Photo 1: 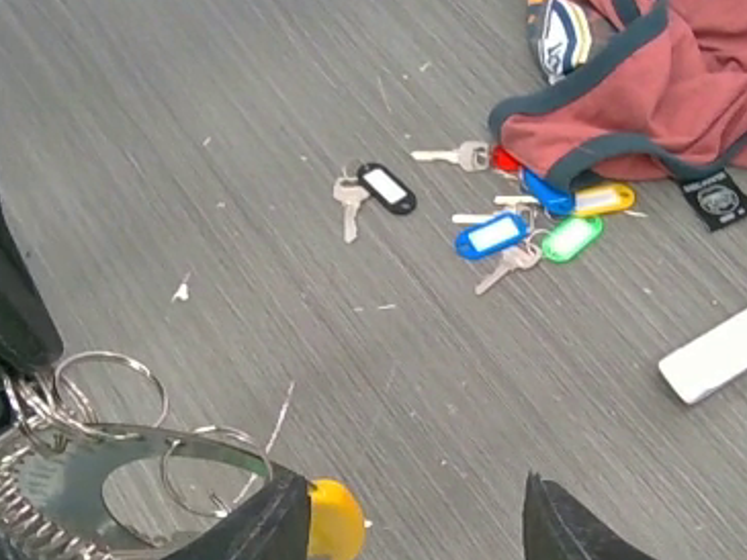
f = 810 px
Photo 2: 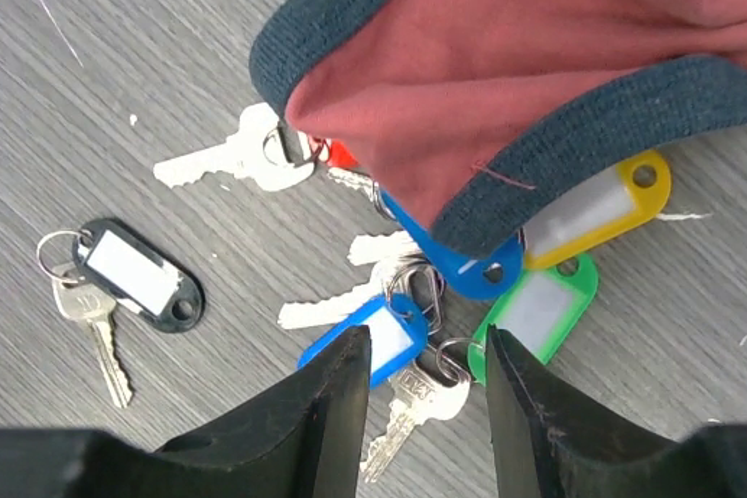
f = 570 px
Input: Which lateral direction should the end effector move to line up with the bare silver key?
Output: Left
